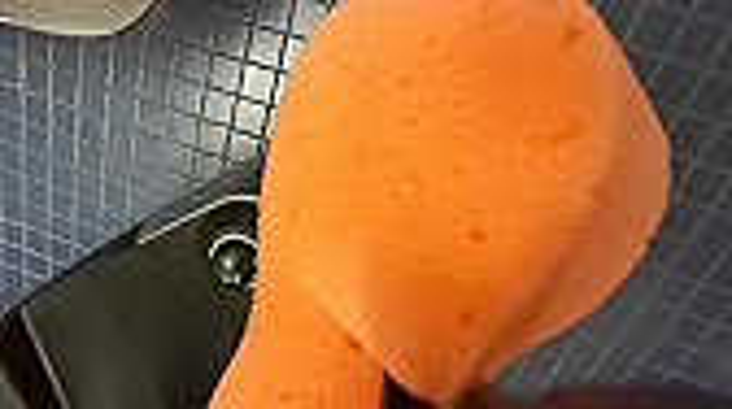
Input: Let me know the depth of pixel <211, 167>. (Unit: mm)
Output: 602 millimetres
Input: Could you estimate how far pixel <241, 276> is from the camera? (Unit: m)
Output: 0.329 metres
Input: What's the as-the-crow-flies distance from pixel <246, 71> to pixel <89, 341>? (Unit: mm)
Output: 398 millimetres
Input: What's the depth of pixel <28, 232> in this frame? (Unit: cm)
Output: 70.4 centimetres
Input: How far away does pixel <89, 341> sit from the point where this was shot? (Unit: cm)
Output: 42.9 centimetres
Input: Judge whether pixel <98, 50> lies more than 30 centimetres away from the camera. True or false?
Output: True
